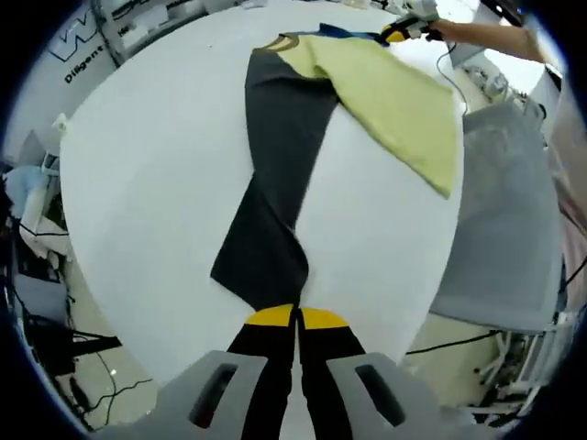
Need to know how much deeper the surface at (193, 83) is than the surface at (169, 346).
Answer: 4.4 inches
Estimate the distance from the camera to the surface at (236, 140).
Answer: 8.1 inches
What's nearer the camera in this picture, the surface at (187, 170) or the surface at (260, 93)?
Answer: The surface at (187, 170)
Depth reading at the surface at (137, 150)?
Answer: 7.8 inches
Tell me the distance from the camera to the surface at (306, 108).
Answer: 8.8 inches
Length of the straight line joining the surface at (169, 346) and the surface at (137, 150)?
Answer: 10.2 inches
Could you tell me how far apart the surface at (260, 93) and the surface at (193, 83) really are?
Answer: 5.8 inches
